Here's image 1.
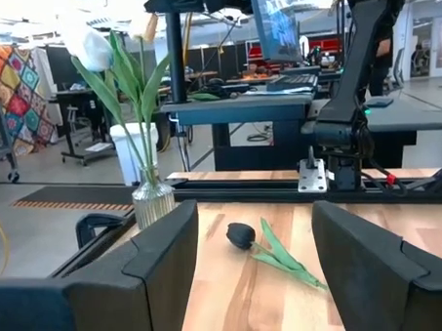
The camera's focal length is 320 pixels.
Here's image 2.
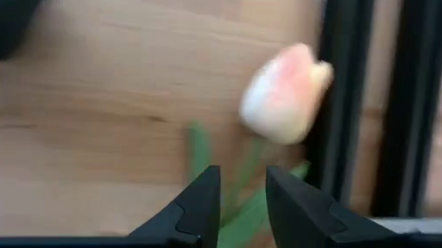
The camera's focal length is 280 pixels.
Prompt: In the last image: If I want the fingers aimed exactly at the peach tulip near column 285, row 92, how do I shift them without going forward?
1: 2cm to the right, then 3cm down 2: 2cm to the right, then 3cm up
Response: 2

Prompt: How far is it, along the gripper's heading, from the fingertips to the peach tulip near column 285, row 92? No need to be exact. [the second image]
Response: 3cm

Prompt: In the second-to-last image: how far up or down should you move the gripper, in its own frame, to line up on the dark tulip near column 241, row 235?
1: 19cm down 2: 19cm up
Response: 1

